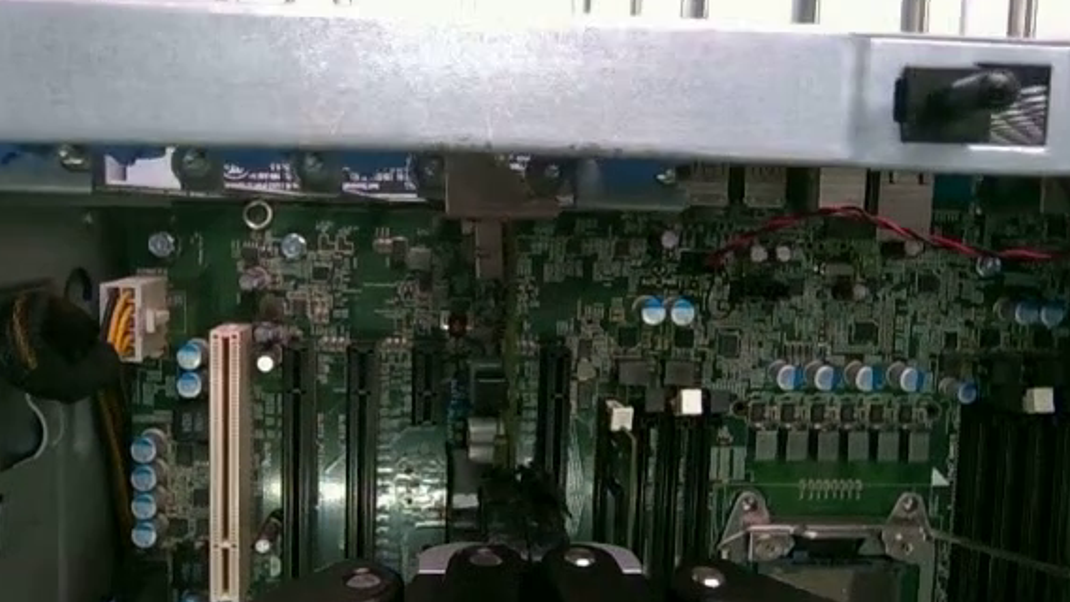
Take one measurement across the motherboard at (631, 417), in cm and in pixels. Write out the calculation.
Actual size ≈ 28.7 cm
Opposite edges: (134, 432), (1042, 406)
Size in the image = √((1042 − 134)² + (432 − 406)²) = 908 px
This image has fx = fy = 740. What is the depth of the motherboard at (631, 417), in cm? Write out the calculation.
Distance from the camera = focal length × actual size / size in the image = 740 × 28.7 / 908 = 23.4 cm
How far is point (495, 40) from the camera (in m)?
0.085
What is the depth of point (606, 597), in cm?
9.7
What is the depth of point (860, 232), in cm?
24.2
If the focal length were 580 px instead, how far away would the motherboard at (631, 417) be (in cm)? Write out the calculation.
Distance from the camera = focal length × actual size / size in the image = 580 × 28.7 / 908 = 18.3 cm
